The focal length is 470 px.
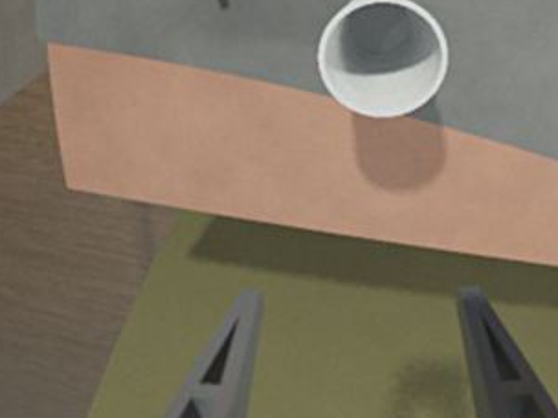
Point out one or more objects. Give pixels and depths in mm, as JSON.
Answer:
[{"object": "cup", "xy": [382, 54], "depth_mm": 316}]

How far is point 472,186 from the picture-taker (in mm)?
379

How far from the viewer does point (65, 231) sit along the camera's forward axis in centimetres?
155.6

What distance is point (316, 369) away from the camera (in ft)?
2.173

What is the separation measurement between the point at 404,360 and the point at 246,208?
1.353 ft

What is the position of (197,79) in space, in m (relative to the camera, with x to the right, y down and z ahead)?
(-0.067, -0.102, 0.360)

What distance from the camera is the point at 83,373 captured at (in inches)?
85.29

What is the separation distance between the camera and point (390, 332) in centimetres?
72.6

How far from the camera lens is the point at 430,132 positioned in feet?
1.168

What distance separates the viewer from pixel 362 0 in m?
0.224

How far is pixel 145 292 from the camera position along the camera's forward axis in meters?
0.753

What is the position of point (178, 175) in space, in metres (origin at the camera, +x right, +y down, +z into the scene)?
(-0.092, -0.031, 0.419)
